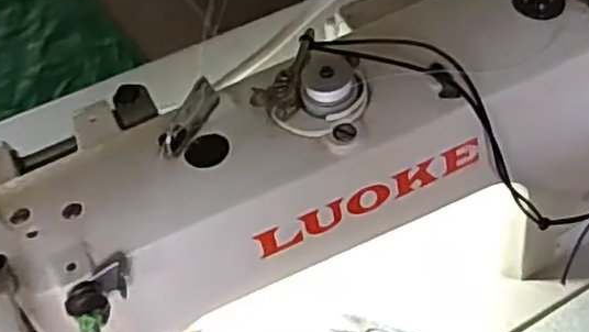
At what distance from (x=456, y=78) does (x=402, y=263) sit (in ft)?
0.723

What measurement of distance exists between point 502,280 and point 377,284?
94 millimetres

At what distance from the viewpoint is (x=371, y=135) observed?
0.359 m

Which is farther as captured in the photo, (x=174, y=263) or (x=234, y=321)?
(x=234, y=321)

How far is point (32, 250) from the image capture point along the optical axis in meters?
0.343

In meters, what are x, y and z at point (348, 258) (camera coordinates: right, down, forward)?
(0.043, 0.071, 0.559)

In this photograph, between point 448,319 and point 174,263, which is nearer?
point 174,263

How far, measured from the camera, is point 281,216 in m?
0.358

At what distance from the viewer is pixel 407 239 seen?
0.561 m

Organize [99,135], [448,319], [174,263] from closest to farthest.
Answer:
[174,263]
[99,135]
[448,319]

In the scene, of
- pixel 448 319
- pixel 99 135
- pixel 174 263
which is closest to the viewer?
pixel 174 263

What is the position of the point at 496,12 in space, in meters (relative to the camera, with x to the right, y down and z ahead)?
(0.115, -0.088, 0.400)

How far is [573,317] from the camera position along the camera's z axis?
51.0 cm

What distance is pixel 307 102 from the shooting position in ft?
1.200

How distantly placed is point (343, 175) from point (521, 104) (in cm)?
10.5

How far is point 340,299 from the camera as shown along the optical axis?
0.549m

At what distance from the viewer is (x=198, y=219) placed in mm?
346

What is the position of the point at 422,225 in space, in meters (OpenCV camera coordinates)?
(0.100, 0.047, 0.560)

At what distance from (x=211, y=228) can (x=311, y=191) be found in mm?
49

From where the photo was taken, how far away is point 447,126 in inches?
14.56

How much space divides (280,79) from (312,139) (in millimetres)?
34

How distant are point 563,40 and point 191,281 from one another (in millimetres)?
230
